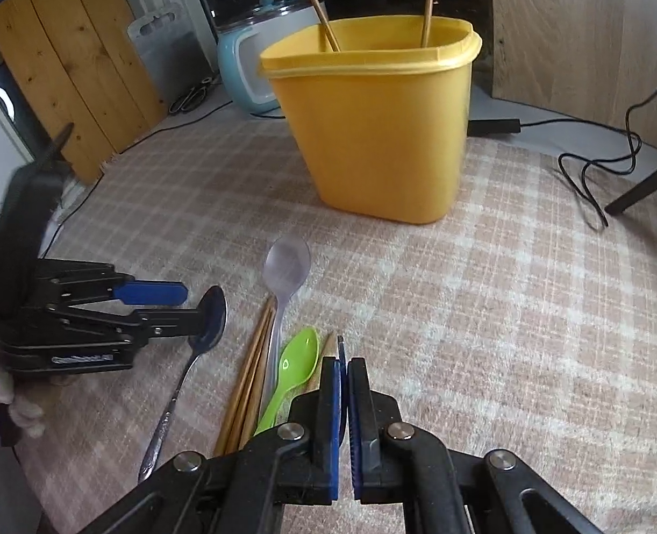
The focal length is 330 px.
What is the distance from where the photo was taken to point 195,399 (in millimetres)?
208

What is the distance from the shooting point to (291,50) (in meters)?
0.219

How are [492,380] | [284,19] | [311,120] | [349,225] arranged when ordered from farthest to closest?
[284,19] > [349,225] > [311,120] > [492,380]

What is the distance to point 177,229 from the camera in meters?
0.329

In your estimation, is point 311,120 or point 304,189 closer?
point 311,120

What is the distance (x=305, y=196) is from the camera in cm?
31.0

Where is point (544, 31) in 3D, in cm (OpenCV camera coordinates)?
(26.4, -29.7, 26.6)

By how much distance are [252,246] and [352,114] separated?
0.483ft

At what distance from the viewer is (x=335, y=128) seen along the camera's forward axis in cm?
20.5

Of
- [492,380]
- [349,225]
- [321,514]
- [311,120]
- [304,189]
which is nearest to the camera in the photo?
[321,514]

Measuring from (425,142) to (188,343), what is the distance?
0.219 meters

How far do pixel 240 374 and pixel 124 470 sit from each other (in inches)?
5.07

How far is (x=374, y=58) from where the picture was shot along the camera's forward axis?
5.85 inches

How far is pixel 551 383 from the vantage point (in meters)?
0.161

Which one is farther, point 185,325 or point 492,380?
point 185,325

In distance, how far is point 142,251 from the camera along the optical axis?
1.062 ft

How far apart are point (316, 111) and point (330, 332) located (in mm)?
147

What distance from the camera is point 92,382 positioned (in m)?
0.235

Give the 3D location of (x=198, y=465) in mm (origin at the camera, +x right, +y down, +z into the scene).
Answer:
(-29, 43, 58)

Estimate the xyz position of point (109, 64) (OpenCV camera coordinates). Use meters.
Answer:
(-0.426, -0.398, 0.448)

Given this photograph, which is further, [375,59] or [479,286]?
[479,286]

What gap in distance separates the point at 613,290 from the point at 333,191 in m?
0.242

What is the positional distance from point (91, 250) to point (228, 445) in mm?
338
